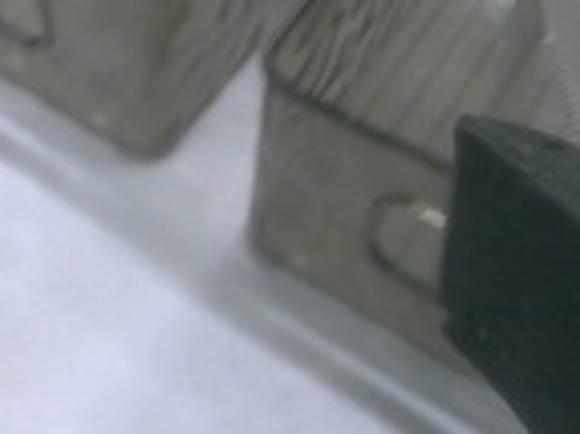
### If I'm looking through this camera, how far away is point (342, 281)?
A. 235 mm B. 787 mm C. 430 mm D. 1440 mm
A

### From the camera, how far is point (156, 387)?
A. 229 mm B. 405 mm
A

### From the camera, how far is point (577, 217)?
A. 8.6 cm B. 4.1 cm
A

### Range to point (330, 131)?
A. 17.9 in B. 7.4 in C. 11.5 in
B

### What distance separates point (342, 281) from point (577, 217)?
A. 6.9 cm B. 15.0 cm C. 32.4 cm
B

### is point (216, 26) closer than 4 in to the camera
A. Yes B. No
B

